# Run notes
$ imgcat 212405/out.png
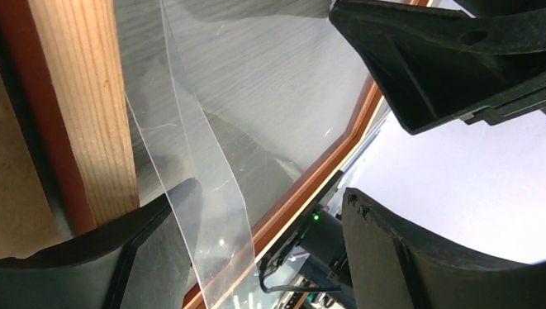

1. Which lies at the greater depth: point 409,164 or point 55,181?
point 409,164
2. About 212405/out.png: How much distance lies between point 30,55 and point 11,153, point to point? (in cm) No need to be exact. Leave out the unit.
3
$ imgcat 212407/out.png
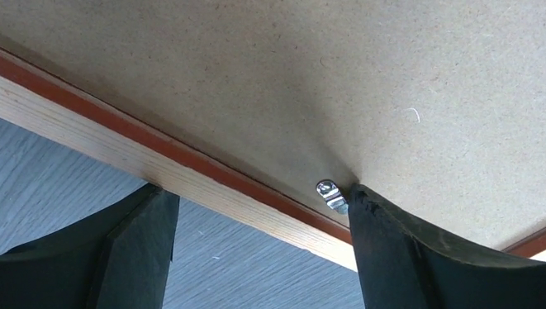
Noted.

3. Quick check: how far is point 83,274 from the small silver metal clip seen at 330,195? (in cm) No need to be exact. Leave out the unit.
10
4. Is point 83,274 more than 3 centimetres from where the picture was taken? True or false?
True
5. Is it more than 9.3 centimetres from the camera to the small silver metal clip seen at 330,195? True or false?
True
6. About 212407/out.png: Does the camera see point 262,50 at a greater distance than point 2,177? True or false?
False
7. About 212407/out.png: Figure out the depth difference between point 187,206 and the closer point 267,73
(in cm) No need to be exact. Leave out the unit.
5
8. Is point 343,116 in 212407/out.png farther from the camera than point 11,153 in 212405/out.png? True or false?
True
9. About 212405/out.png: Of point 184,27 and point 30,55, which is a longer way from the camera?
point 184,27
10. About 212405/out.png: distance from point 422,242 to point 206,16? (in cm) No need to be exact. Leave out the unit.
9
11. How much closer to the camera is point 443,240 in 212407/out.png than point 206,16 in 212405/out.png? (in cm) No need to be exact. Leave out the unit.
3
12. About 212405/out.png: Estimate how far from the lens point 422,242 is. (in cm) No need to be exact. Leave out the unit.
8
